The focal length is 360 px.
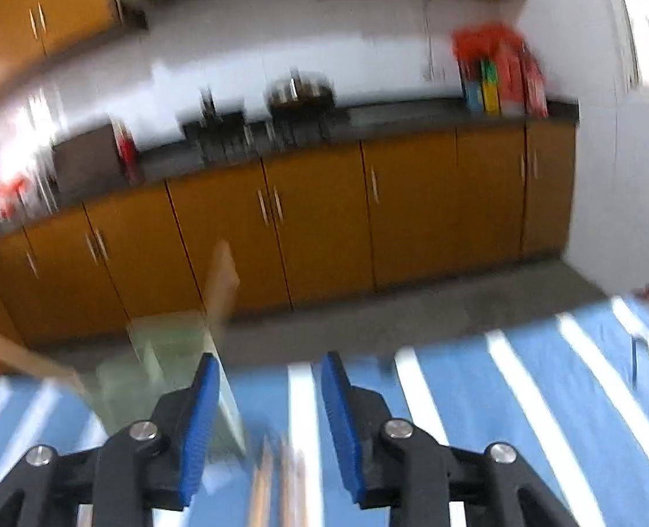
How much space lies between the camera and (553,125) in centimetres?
136.3

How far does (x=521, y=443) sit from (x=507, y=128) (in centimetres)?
144.3

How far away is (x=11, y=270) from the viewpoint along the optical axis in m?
1.250

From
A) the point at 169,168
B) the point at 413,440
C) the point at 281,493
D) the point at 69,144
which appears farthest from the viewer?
the point at 69,144

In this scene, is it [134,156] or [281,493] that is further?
[134,156]

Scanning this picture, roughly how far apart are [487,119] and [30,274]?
2.216 m

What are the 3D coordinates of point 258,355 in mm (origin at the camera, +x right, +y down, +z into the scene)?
(-267, 377, 1408)

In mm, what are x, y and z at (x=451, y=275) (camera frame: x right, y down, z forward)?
(614, 55, 1646)

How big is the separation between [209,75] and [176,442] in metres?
1.895

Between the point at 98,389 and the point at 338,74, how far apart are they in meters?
1.831

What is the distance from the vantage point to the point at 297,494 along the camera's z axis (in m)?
0.281

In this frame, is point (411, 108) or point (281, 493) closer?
point (281, 493)

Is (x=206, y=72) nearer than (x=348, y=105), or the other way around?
(x=206, y=72)

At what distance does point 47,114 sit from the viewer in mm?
1467

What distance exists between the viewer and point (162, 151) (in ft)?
5.563

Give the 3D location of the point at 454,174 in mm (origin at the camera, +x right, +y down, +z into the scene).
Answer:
(559, -371, 1411)

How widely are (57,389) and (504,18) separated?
2.561m

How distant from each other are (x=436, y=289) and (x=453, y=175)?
1.788 feet

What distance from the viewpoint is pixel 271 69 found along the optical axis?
1.624 m

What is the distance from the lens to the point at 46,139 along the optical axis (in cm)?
152.6

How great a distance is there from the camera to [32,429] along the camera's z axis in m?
0.335

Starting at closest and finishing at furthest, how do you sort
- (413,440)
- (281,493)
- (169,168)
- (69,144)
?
1. (413,440)
2. (281,493)
3. (169,168)
4. (69,144)

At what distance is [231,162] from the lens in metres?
1.264
